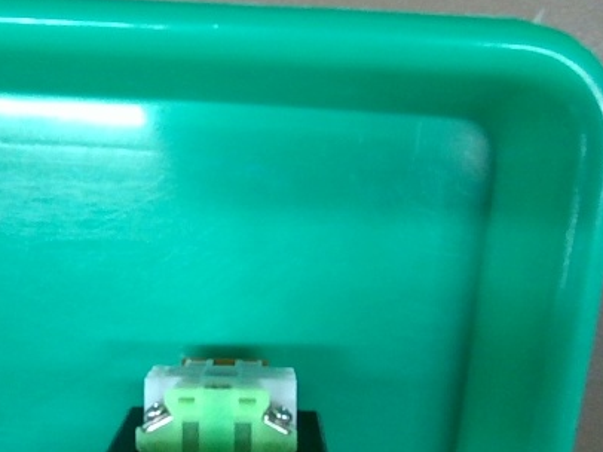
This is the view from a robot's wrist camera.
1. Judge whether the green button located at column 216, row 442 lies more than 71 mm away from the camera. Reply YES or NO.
YES
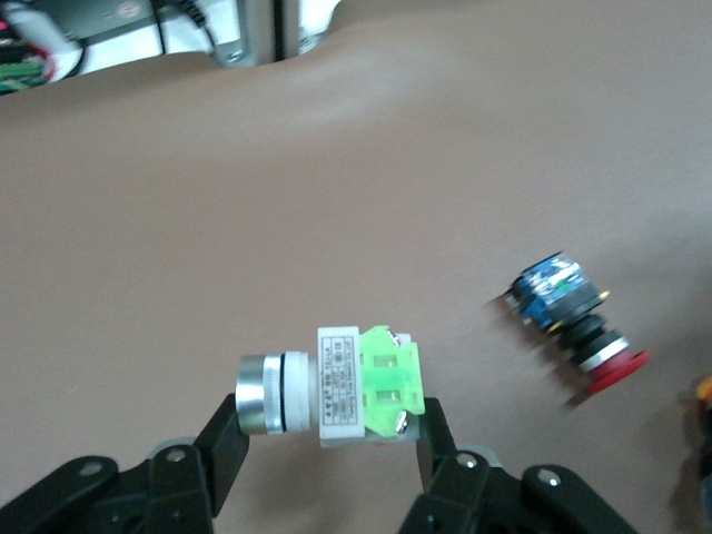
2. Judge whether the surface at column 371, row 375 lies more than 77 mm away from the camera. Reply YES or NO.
YES
